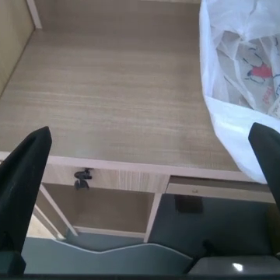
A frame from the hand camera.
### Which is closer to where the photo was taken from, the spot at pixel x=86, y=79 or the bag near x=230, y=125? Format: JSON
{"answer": "bag near x=230, y=125"}

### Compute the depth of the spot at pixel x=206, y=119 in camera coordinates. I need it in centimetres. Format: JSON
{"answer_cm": 45.4}

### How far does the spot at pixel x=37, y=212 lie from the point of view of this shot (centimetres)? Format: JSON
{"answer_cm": 70.5}

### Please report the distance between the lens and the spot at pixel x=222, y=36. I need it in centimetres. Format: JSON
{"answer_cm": 54.7}

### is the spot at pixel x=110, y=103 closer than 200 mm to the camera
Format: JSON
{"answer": false}

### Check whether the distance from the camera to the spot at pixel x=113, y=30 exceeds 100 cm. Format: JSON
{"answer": false}

